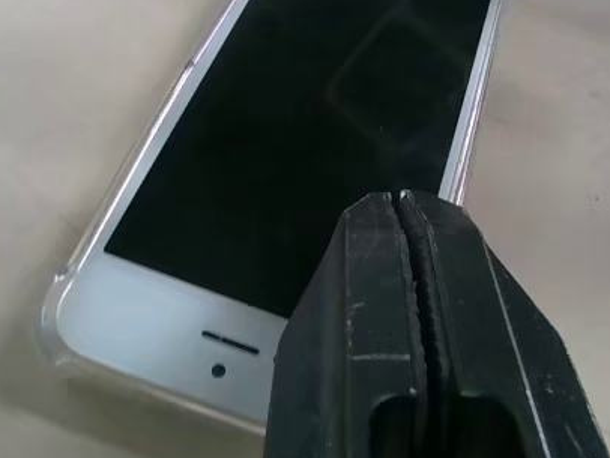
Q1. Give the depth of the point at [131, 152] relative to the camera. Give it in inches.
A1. The depth is 4.3 in.

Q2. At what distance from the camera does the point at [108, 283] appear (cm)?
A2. Looks like 9.7 cm.

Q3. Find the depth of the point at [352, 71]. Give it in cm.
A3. Estimated at 12.1 cm.

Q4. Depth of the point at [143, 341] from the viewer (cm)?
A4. Its depth is about 9.3 cm.

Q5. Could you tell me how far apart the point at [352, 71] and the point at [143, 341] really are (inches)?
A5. 2.6 in or so.

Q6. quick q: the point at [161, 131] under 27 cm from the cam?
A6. Yes.

